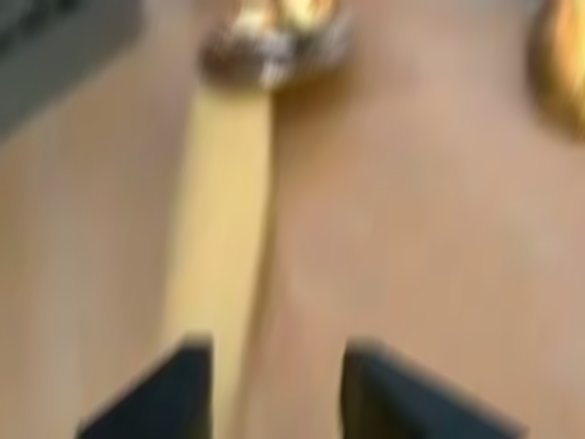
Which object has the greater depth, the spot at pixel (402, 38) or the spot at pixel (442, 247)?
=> the spot at pixel (402, 38)
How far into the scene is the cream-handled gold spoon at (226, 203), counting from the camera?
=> approx. 0.154 meters
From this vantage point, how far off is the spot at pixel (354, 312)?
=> approx. 0.149 meters
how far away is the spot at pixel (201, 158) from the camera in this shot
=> approx. 0.161 meters
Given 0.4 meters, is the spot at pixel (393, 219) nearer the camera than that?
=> yes
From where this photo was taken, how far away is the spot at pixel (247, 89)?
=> approx. 0.170 meters
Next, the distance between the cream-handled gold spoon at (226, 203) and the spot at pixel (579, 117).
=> approx. 0.080 meters
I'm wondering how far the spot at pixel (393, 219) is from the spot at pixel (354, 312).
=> approx. 0.024 meters
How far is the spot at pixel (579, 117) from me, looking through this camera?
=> approx. 0.172 meters
